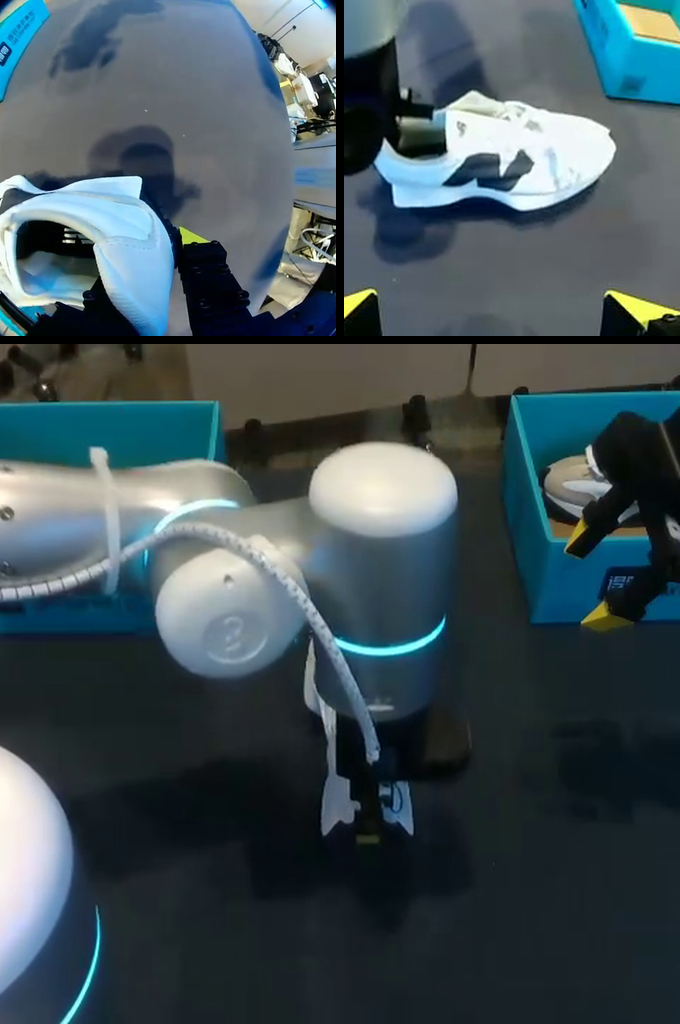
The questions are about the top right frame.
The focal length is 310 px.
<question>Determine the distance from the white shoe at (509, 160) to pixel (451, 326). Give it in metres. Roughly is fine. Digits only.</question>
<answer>0.21</answer>
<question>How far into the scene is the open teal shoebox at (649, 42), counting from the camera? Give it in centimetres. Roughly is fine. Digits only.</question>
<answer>43</answer>
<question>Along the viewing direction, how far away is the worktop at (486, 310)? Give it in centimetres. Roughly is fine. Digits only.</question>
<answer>36</answer>
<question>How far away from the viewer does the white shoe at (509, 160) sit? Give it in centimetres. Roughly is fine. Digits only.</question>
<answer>33</answer>
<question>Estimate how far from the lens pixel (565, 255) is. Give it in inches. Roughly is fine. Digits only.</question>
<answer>16</answer>
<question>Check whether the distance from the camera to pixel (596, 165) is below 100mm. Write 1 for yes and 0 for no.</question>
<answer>0</answer>
